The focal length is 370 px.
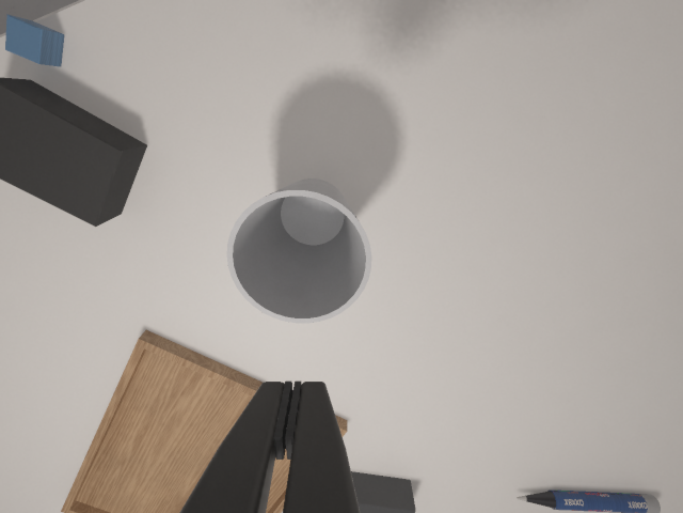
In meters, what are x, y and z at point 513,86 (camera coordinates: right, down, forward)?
(0.111, -0.109, 0.235)

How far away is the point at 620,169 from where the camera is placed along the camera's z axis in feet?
0.837

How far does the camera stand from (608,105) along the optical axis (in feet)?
0.785

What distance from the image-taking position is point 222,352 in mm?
317

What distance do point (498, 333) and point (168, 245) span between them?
0.276m

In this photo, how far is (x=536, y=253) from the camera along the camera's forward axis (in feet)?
0.918

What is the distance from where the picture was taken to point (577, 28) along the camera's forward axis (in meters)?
0.223

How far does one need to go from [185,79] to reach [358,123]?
0.115 meters

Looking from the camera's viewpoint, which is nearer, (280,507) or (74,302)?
(74,302)

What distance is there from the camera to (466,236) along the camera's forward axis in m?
0.275

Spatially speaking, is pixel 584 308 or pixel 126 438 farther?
pixel 126 438

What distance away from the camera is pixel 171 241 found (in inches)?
10.94

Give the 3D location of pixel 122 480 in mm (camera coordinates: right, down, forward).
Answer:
(-225, 230, 376)

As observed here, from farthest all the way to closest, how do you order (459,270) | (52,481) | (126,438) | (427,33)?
(52,481) → (126,438) → (459,270) → (427,33)

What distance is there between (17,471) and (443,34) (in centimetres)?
55.4

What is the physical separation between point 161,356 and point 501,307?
282mm

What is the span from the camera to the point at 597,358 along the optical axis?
317 millimetres

